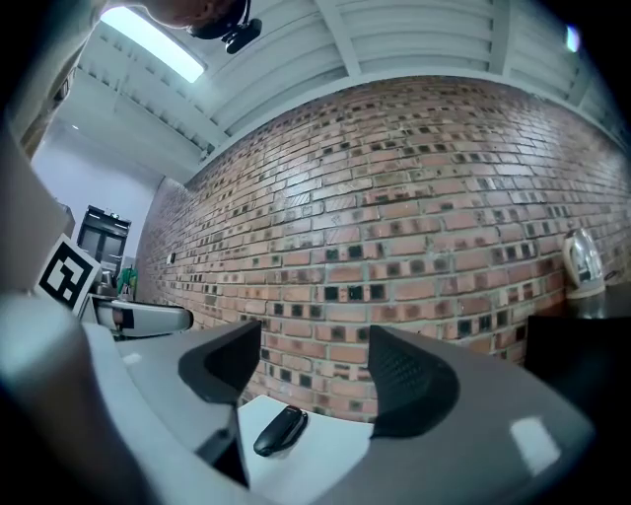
Input: From where this photo was taken, how far away is the point at [311, 244]?
Output: 57.9 centimeters
Input: Which lies at a shorter distance from the camera: the point at [377, 282] or the point at [314, 274]?
Output: the point at [377, 282]
Input: The point at [232, 315] and the point at [432, 250]: which of them is farther from the lens?
Output: the point at [232, 315]
